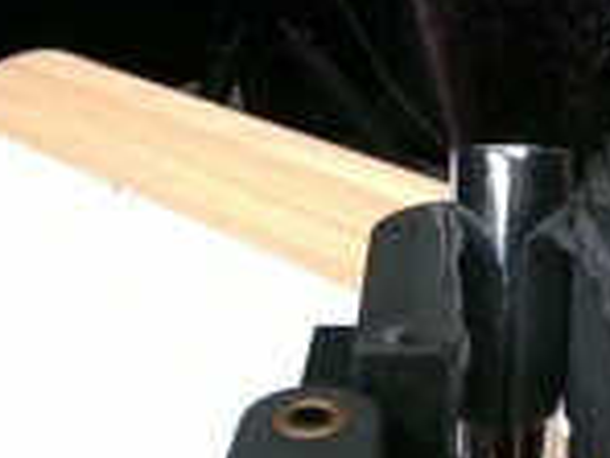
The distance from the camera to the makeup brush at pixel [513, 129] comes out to 81 mm.
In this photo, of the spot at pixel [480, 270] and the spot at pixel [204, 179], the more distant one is the spot at pixel [204, 179].
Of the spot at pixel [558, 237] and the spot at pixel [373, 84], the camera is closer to the spot at pixel [558, 237].
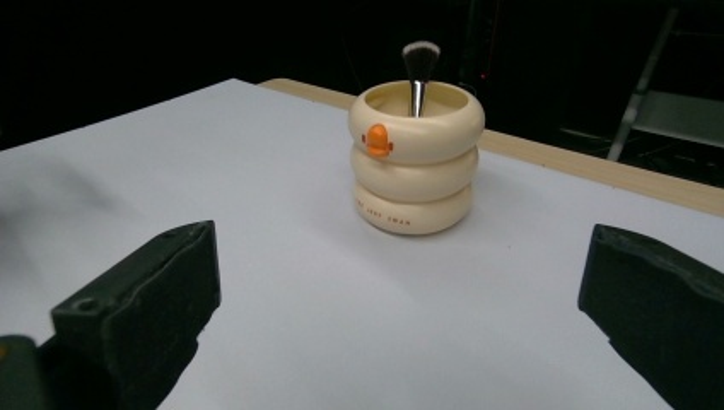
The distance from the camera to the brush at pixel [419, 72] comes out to 296 mm.
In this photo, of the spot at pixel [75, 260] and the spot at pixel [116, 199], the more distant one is the spot at pixel [116, 199].
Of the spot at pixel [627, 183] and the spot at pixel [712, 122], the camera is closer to the spot at pixel [627, 183].
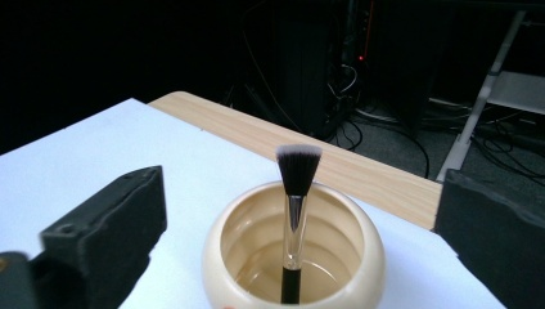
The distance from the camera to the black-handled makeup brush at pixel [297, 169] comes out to 167 mm.
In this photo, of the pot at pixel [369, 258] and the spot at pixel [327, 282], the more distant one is the spot at pixel [327, 282].
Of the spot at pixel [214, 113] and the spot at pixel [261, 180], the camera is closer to the spot at pixel [261, 180].
